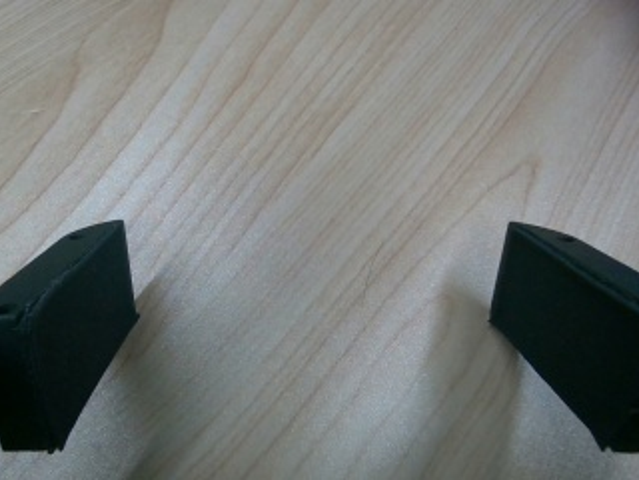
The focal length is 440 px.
How far back from the lens is the spot at column 204, row 415?

0.091 metres

Camera distance of the spot at column 590, row 217?

0.121 metres

How far away does the spot at column 264, row 265 sit from the point where this was shot?

0.106 metres

I'd like the distance from the camera to the spot at column 88, row 461.

0.085 metres

